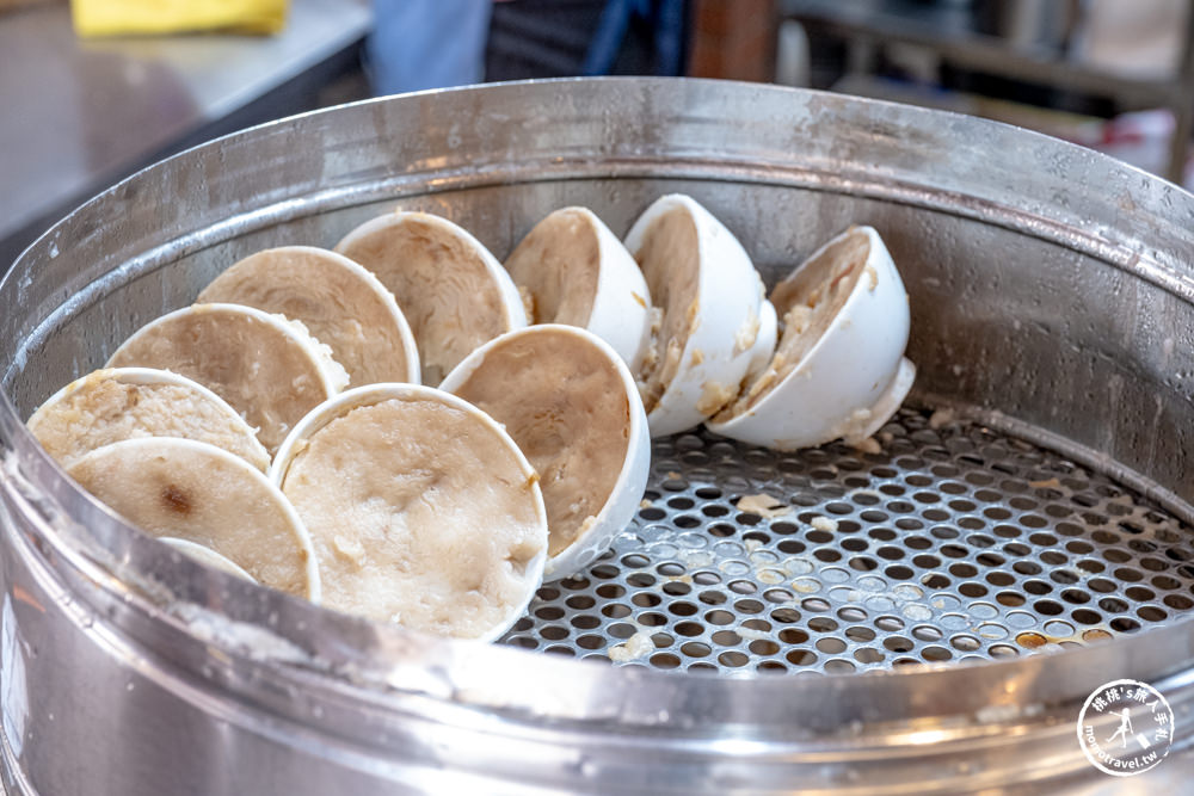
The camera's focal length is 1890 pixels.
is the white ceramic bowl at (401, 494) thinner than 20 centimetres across yes
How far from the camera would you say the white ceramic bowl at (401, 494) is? 0.705 metres
